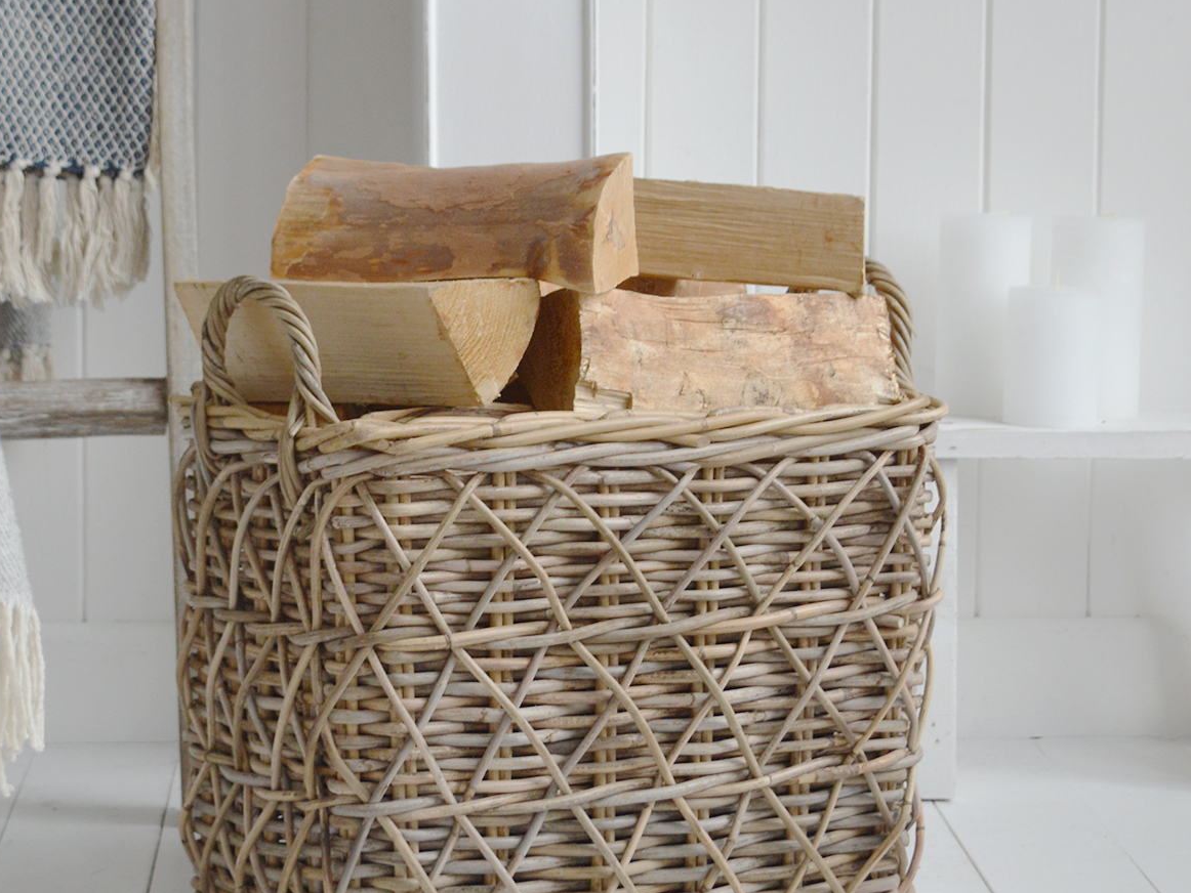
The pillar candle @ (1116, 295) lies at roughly 2.36 m from the camera.
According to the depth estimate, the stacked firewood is 1.94 m from the camera.
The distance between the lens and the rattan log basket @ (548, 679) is 1.85 m.
